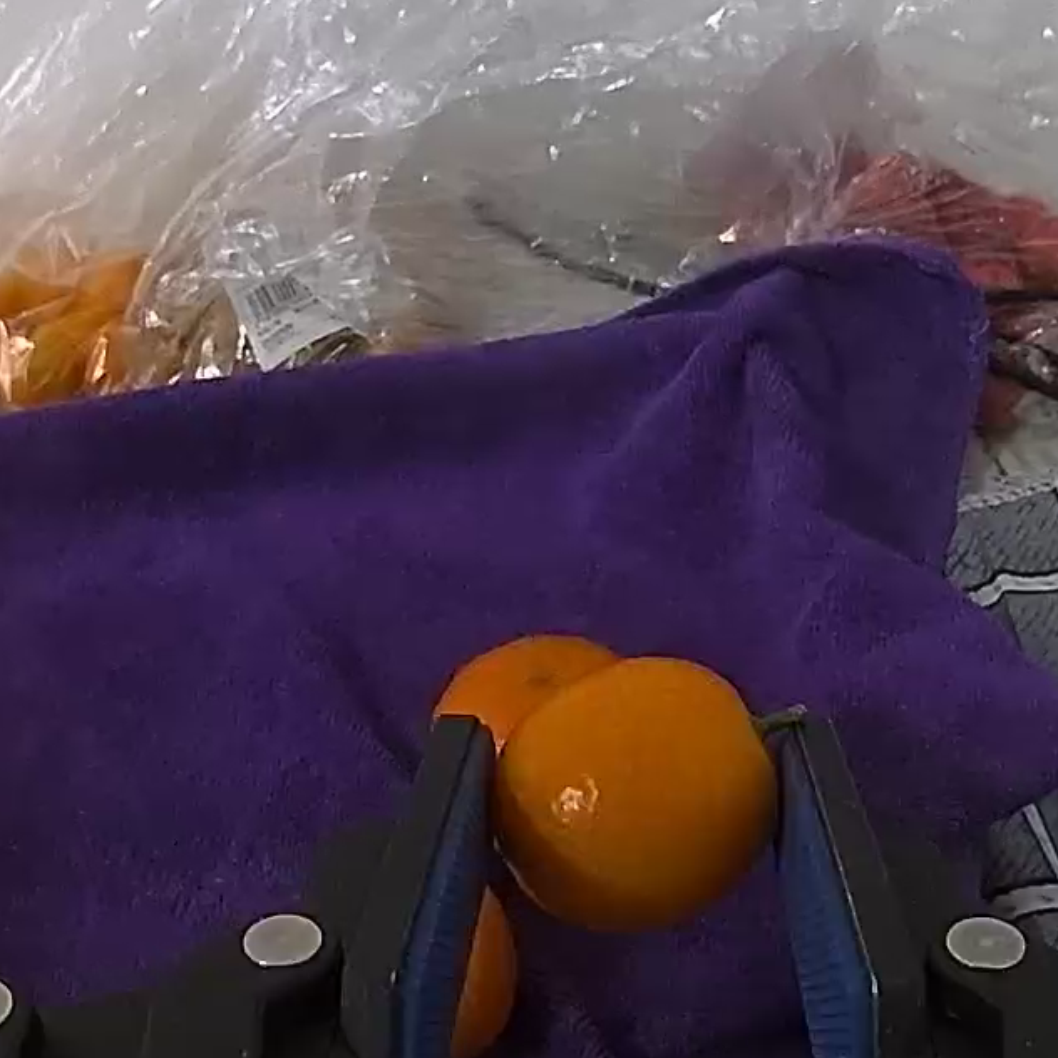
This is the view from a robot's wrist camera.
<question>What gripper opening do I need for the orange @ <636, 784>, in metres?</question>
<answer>0.030 m</answer>
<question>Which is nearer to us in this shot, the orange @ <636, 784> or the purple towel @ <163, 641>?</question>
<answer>The orange</answer>
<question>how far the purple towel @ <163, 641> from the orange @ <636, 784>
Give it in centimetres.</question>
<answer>16.7 cm</answer>
